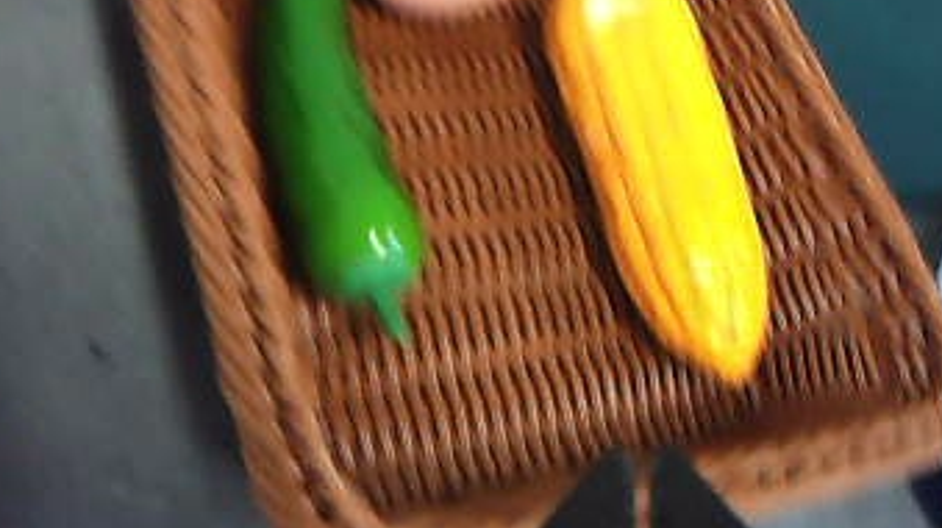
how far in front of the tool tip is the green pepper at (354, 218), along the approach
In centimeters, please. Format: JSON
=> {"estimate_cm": 18.5}
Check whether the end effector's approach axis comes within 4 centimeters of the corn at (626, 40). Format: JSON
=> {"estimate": true}
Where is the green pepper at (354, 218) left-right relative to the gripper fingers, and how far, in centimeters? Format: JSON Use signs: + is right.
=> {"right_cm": -7.3}
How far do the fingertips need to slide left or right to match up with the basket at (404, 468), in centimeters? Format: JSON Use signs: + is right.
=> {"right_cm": -6.2}
